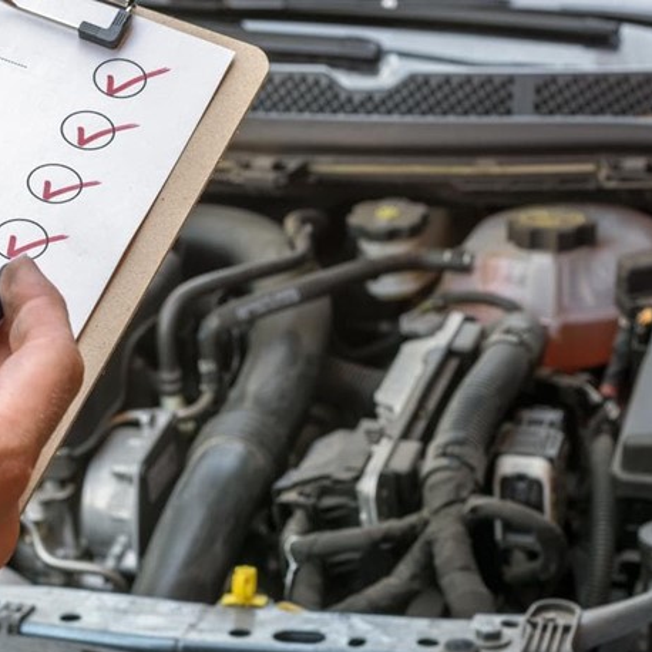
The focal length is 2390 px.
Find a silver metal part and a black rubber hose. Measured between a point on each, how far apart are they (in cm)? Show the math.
Silver metal part: at (402, 405), depth ≈ 221.1 cm
Black rubber hose: at (238, 433), depth ≈ 222.0 cm
Difference across the image ≈ 15.4 cm
Depth difference = 222.0 - 221.1 = 0.9 cm
Total distance = √(difference across the image² + depth difference²) = √(15.4² + 0.9²) = 15.4 cm
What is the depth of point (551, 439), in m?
2.166
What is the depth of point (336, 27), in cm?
263.9
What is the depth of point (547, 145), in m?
2.423
